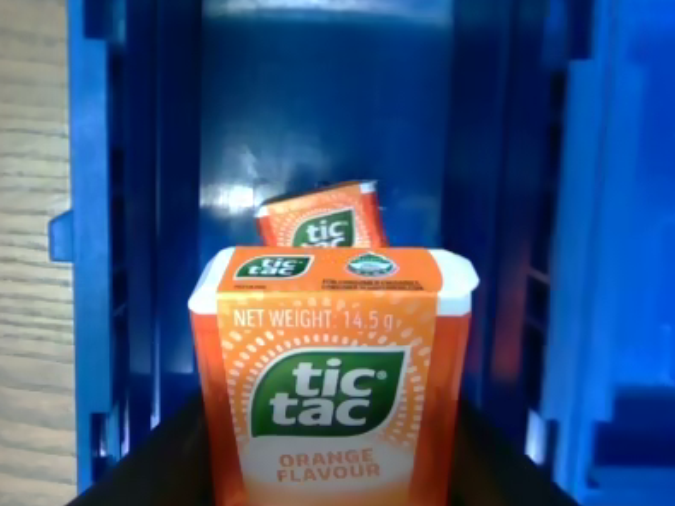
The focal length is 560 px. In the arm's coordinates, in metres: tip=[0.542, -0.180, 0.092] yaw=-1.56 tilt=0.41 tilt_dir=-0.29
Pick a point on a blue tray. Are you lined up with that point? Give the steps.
Blue tray: at (118, 164)
Where the gripper would land: (320, 421)
Gap right in the picture ≈ -0.037 m
Gap up in the picture ≈ 0.044 m
Picture right, in the arm's axes = (cos(yaw), sin(yaw)) = (cos(-1.56), sin(-1.56)) = (0.011, -1.000)
Picture up, in the arm's axes = (-sin(yaw), cos(yaw)) = (1.000, 0.011)
Move = gap right × picture right + gap up × picture up = -0.037 × (0.011, -1.000) + 0.044 × (1.000, 0.011) = (0.044, 0.037) m
Target = tip + move = (0.542, -0.180) + (0.044, 0.037) = (0.586, -0.143) m
Distance to move = √(0.044² + 0.037²) = 0.057 m
Lined up (within 0.02 m)? 0.057 ≥ 0.02, so no
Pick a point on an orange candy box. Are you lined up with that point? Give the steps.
Orange candy box: at (335, 387)
Where the gripper would land: (320, 421)
Gap right in the picture ≈ 0.001 m
Gap up in the picture ≈ 0.014 m
Picture right, in the arm's axes = (cos(yaw), sin(yaw)) = (cos(-1.56), sin(-1.56)) = (0.011, -1.000)
Picture up, in the arm's axes = (-sin(yaw), cos(yaw)) = (1.000, 0.011)
Move = gap right × picture right + gap up × picture up = 0.001 × (0.011, -1.000) + 0.014 × (1.000, 0.011) = (0.014, -0.001) m
Target = tip + move = (0.542, -0.180) + (0.014, -0.001) = (0.556, -0.181) m
Distance to move = √(0.014² + (-0.001)²) = 0.014 m
Lined up (within 0.02 m)? 0.014 < 0.02, so yes
